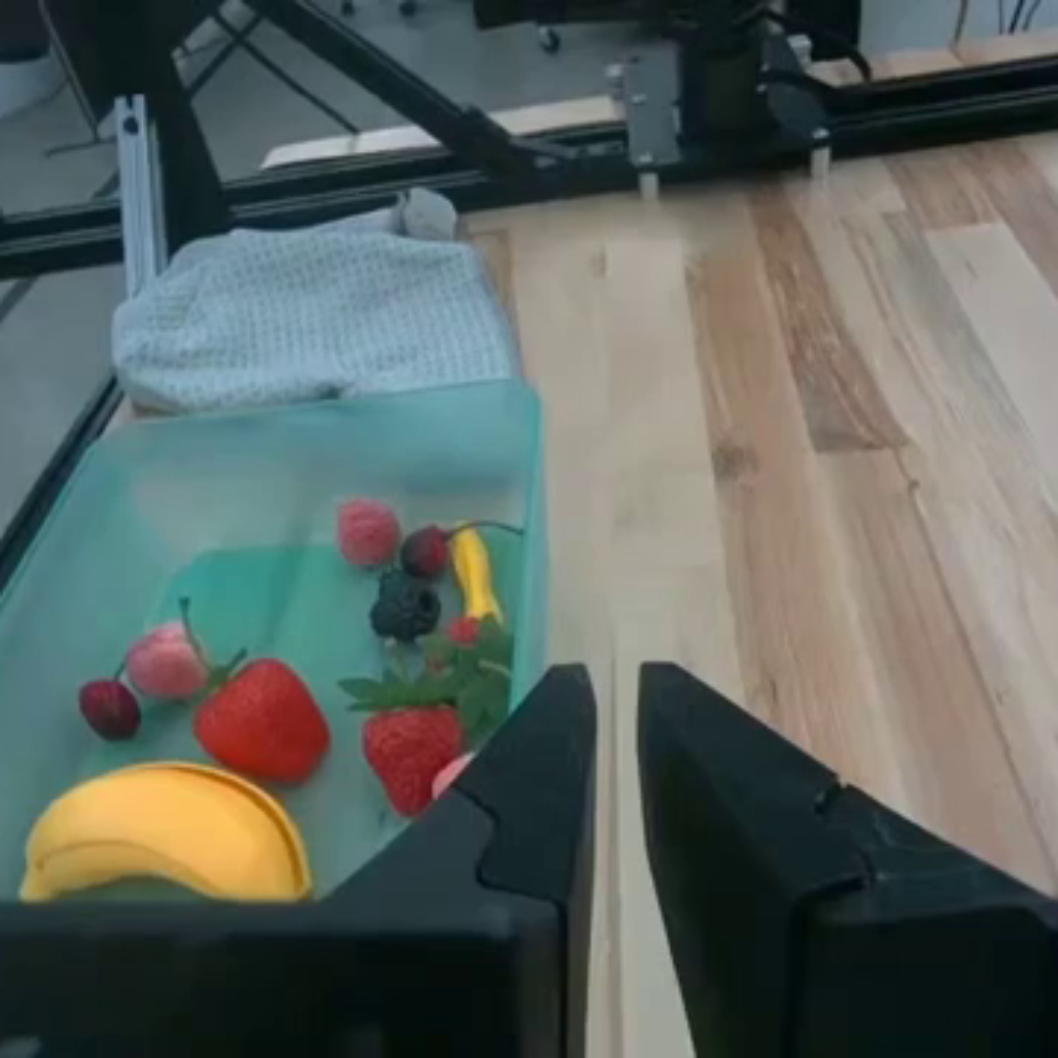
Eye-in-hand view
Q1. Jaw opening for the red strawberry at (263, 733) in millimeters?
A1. Around 42 millimetres.

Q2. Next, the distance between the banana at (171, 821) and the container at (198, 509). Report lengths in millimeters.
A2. Around 164 millimetres.

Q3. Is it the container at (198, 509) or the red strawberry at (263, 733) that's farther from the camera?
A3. The container.

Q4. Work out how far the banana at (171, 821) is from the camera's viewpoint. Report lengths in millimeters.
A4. Around 292 millimetres.

